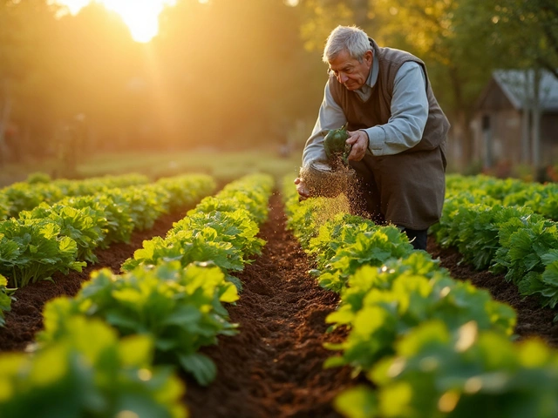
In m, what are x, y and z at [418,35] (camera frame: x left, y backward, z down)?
(-6.13, -29.89, -7.61)

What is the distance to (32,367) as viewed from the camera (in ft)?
6.96

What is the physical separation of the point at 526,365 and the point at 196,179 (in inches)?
586

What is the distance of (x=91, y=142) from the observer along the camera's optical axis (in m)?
45.5

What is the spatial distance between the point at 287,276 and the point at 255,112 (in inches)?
1987

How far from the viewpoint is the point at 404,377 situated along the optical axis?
2287mm

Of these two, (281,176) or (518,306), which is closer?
(518,306)

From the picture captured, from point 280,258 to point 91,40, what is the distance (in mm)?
40492

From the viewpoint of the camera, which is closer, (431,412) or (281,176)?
(431,412)

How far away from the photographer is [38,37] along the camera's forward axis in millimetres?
31984

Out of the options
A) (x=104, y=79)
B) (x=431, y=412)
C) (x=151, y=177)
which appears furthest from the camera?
(x=104, y=79)

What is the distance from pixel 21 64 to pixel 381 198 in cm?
2882

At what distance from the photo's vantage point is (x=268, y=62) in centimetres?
5681

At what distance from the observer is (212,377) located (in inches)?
136

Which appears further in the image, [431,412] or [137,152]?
[137,152]

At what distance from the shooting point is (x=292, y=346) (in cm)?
453

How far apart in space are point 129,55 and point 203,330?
4958 centimetres

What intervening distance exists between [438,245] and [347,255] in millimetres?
4793

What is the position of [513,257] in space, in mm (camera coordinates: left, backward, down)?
(-2062, -5992, 425)

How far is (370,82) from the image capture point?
613 centimetres

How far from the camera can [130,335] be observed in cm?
335

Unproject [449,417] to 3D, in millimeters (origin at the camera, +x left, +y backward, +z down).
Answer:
(-558, -2236, 684)

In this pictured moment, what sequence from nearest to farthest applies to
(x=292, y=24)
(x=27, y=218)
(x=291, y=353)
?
(x=291, y=353), (x=27, y=218), (x=292, y=24)
